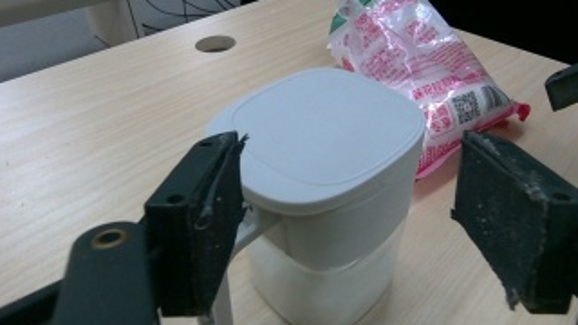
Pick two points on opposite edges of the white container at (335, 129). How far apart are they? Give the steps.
Physical size ~ 12.7 cm
Edge pixels: (299, 72), (371, 305)
Size in the image = sqrt((371 - 299)**2 + (305 - 72)**2) = 244 px
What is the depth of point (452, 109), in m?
0.295
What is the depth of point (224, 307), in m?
0.160
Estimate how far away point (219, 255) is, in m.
0.083
